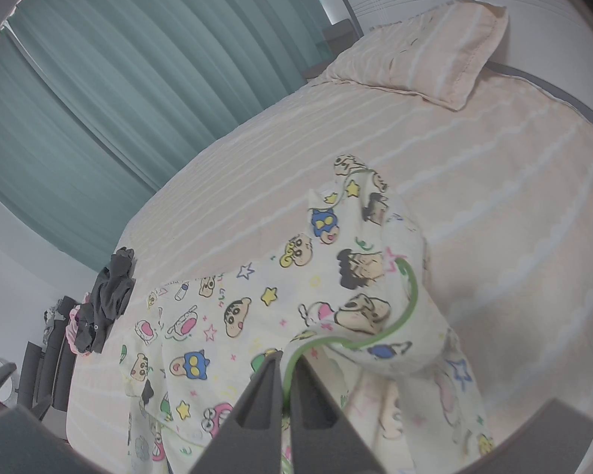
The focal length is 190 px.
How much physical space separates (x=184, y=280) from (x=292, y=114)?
0.622 m

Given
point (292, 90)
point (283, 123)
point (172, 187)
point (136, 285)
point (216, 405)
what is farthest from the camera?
point (292, 90)

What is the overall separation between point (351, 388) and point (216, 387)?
154 mm

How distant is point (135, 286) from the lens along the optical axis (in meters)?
0.434

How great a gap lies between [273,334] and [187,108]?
1477mm

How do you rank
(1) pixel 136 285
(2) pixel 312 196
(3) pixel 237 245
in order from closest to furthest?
(2) pixel 312 196 → (3) pixel 237 245 → (1) pixel 136 285

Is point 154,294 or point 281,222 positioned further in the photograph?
point 154,294

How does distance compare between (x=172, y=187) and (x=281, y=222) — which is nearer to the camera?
(x=281, y=222)

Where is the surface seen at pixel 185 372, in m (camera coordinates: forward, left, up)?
(0.187, 0.140, -0.171)

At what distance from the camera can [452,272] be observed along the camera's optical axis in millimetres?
149

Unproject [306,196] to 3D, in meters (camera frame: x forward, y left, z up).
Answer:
(0.303, -0.017, 0.064)

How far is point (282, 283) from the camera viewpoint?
0.219 metres

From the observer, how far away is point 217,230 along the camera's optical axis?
37.6cm

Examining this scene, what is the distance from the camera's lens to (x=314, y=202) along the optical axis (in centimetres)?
26.4

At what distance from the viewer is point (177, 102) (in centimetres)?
100.0

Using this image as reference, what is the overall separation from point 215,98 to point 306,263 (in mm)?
1385

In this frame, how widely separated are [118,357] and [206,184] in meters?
0.568

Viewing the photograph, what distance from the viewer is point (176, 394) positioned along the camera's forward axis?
0.532 feet

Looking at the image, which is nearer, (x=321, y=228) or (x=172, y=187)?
(x=321, y=228)

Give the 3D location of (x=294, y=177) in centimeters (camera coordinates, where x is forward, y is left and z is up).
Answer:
(35.6, 0.3, 11.1)

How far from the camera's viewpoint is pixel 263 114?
90.0 centimetres

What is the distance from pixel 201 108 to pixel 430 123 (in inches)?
53.26

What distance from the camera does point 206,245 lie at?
362 millimetres
